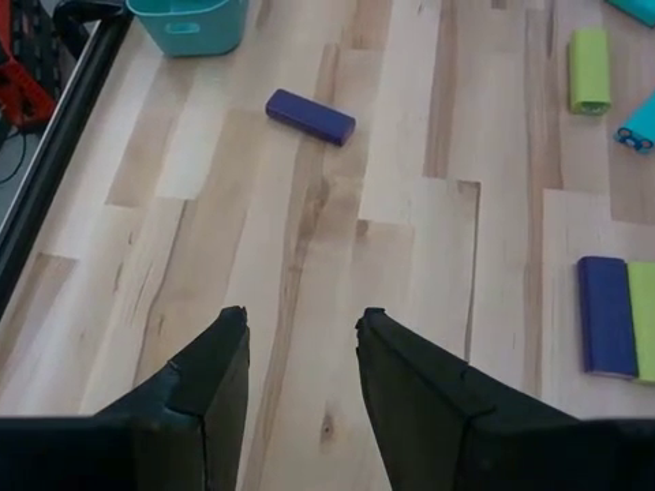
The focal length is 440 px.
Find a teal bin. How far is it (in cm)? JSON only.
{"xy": [195, 27], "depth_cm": 40.0}
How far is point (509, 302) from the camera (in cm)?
30.1
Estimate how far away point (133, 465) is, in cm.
3.7
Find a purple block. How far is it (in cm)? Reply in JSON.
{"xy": [292, 109], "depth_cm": 37.7}
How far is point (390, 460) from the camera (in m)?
0.084
